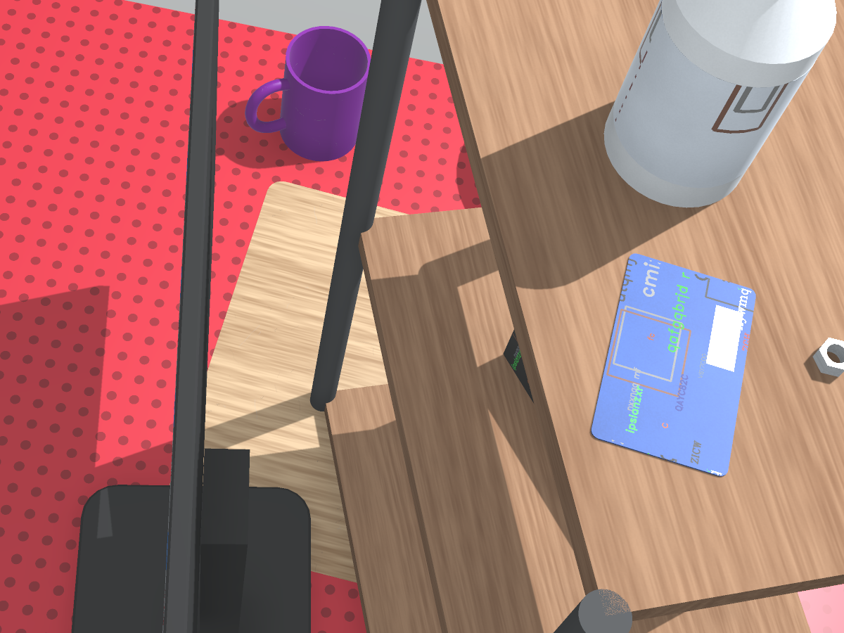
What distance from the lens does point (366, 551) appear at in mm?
1006

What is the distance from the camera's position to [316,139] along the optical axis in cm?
115.7

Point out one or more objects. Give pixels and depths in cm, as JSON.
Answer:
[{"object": "nut", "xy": [825, 360], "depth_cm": 53.0}, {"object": "mug", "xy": [312, 109], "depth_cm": 112.2}]

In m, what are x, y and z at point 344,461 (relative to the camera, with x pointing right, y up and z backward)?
(-0.059, -0.112, -1.037)

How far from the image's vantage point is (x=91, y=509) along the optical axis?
0.995 m

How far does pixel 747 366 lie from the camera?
0.532 m

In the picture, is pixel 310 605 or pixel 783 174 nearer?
pixel 783 174

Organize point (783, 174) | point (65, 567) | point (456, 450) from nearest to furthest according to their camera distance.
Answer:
1. point (783, 174)
2. point (456, 450)
3. point (65, 567)

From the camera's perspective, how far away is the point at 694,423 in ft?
1.690

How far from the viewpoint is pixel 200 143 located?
56.0 cm

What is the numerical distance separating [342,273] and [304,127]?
0.985 ft

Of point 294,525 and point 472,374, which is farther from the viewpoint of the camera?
point 294,525

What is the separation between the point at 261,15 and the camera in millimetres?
1551

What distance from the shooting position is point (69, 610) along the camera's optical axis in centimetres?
96.8

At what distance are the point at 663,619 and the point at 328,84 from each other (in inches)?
24.68

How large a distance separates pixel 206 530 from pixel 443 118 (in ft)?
1.974

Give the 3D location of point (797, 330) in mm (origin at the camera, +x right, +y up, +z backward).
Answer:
(152, -6, -543)

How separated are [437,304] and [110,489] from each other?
1.096 ft
